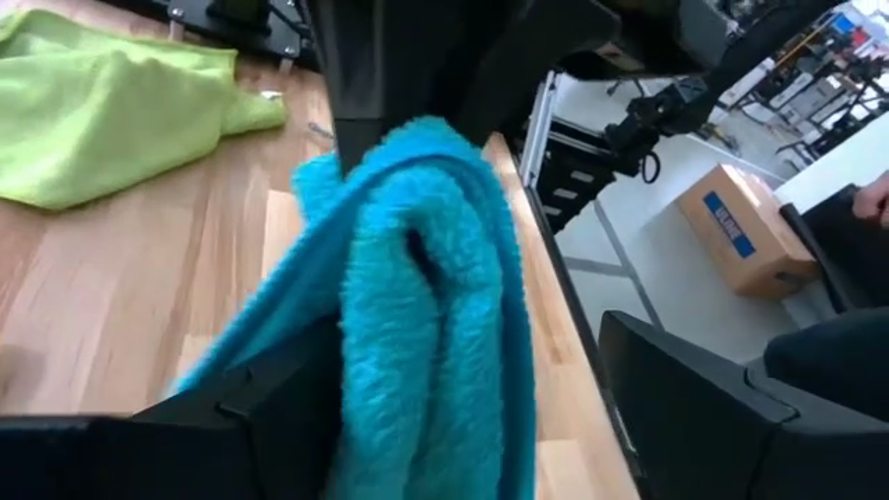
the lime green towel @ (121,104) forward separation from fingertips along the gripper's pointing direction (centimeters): 23.3
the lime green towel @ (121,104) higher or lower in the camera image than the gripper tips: higher
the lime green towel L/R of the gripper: left
